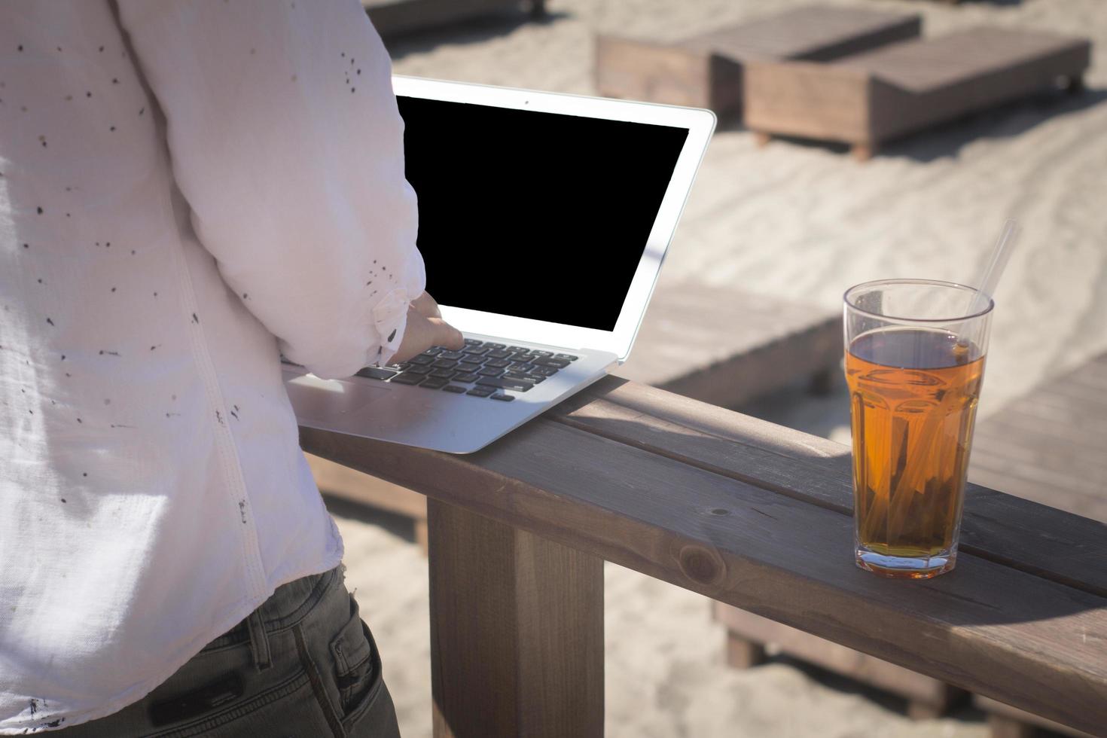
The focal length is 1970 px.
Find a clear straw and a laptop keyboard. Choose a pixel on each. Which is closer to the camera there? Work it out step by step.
Clear straw: pixel (994, 266), depth ≈ 111.3 cm
Laptop keyboard: pixel (475, 370), depth ≈ 138.5 cm
Compare the depths: 111.3 < 138.5
Closer to the camera: clear straw
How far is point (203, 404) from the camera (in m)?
1.103
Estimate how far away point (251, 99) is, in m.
1.044
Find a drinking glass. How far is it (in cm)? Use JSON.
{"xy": [911, 419], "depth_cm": 108.7}
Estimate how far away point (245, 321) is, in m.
1.128
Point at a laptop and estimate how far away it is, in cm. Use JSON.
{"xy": [518, 256], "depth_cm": 150.5}
